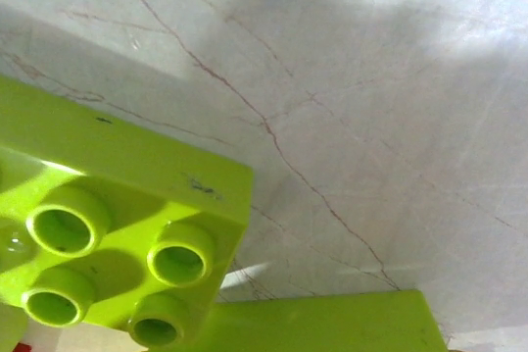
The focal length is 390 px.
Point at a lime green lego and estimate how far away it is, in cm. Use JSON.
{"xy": [116, 223], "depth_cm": 5.7}
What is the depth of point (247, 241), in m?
0.084
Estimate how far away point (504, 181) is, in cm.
7.8
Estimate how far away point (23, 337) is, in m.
0.097
